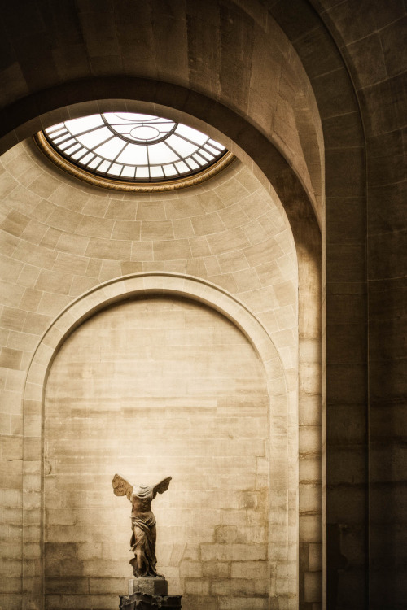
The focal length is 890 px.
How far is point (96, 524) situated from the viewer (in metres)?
19.2

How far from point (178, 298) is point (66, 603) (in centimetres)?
705

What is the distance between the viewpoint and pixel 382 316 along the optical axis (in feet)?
30.9

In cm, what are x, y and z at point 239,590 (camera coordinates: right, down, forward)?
(76, 598, 1862)

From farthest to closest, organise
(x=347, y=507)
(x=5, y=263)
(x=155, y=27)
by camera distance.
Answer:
(x=5, y=263) > (x=155, y=27) > (x=347, y=507)

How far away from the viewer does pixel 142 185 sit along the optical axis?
20094 millimetres

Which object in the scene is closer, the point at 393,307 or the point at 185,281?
the point at 393,307

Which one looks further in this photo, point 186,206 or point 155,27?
point 186,206

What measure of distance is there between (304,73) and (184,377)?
10.8 m

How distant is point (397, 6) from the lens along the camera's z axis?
982 cm

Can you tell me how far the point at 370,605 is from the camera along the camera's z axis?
8883 mm

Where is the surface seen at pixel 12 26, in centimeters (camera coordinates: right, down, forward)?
(-273, -399, 1272)

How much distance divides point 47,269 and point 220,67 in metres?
7.99

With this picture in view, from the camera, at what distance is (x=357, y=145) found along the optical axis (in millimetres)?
9875

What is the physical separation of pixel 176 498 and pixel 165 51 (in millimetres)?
9916

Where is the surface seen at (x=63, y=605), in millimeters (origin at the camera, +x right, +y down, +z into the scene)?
(-2933, 6320, 18672)

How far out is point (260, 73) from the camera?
12.7m

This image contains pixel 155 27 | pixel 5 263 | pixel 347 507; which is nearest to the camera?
pixel 347 507

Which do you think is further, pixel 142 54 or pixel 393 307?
pixel 142 54

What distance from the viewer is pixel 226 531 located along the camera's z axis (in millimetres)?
19031

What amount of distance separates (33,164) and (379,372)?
11.8 meters

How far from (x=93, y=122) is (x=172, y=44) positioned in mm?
6009

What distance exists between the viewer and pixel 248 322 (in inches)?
775
